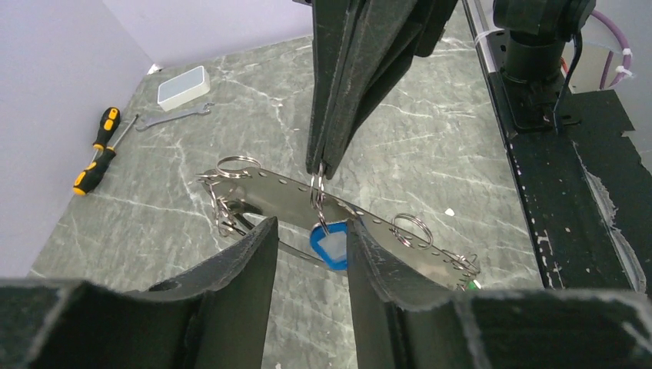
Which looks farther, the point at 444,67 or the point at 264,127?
the point at 264,127

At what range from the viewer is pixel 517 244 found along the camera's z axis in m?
0.33

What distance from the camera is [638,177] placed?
32.7 centimetres

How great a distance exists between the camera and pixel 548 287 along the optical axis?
0.30 meters

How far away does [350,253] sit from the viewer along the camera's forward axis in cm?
12.6

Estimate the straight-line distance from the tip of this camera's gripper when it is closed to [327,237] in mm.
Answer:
12

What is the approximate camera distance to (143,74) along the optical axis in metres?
0.79

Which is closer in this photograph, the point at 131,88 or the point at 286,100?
the point at 286,100

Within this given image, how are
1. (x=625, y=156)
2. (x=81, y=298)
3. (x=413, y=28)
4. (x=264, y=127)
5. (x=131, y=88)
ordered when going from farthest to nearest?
(x=131, y=88)
(x=264, y=127)
(x=625, y=156)
(x=413, y=28)
(x=81, y=298)

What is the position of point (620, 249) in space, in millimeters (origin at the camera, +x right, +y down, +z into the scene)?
(269, 57, 299)

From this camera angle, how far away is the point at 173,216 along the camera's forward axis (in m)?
0.49

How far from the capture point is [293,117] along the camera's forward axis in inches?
21.18

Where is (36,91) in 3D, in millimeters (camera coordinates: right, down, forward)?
(-493, -162, 561)

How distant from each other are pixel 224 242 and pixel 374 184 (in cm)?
21.1

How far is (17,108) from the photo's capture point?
532 millimetres

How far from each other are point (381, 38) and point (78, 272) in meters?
0.56

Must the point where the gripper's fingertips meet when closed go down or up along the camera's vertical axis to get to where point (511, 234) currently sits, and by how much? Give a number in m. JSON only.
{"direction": "down", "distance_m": 0.032}

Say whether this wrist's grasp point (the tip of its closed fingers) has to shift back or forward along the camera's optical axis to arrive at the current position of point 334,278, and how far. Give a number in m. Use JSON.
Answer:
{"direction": "forward", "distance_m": 0.218}

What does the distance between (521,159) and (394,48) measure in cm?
30.9

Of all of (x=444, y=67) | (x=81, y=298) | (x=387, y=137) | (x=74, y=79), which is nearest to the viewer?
(x=81, y=298)

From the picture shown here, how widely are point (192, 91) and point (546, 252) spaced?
24.87 inches

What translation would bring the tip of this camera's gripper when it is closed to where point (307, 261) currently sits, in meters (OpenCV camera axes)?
(-0.014, 0.070, 0.238)

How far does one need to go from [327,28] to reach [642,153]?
0.40 meters

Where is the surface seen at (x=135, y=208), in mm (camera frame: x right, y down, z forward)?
(-303, 35, 528)

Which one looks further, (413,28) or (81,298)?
(413,28)

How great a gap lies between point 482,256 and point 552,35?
0.25 m

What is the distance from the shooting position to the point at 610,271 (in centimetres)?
29.3
